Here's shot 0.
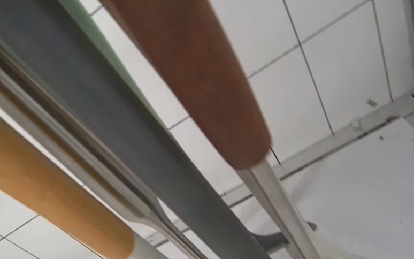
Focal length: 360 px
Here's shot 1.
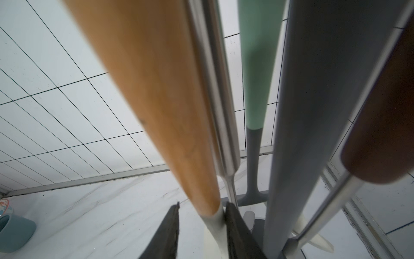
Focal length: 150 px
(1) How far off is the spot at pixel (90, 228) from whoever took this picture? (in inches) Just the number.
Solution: 15.4
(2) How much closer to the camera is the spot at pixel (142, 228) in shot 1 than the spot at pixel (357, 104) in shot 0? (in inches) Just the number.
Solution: 5.3
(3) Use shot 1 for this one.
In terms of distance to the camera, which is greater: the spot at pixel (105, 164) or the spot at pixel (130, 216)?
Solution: spot at pixel (105, 164)
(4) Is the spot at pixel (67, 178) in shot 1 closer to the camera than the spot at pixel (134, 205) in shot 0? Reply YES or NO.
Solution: NO
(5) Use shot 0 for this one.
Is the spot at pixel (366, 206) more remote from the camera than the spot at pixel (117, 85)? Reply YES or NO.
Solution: YES
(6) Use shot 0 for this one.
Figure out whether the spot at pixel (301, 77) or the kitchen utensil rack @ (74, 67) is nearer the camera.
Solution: kitchen utensil rack @ (74, 67)
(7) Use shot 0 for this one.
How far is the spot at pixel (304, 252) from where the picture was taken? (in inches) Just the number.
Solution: 7.4
